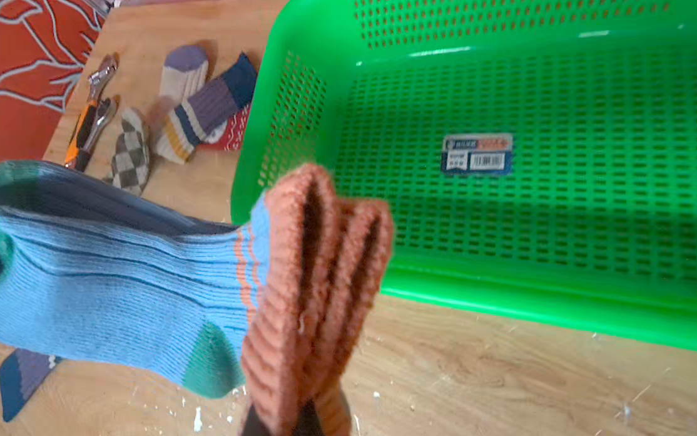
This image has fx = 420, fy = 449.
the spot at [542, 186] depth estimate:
36.0 cm
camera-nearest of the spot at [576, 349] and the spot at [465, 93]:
the spot at [576, 349]
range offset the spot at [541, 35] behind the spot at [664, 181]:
5.4 cm
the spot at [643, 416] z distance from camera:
30.9 cm
